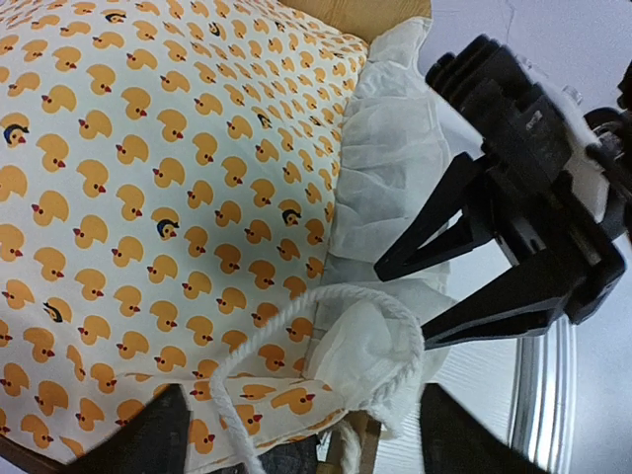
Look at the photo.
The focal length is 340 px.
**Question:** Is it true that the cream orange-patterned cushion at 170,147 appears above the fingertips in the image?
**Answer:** Yes.

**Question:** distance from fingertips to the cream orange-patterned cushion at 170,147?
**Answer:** 13 centimeters.

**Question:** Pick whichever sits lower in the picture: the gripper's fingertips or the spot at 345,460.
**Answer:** The spot at 345,460.

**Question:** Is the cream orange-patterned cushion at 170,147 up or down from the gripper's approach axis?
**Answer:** Up.

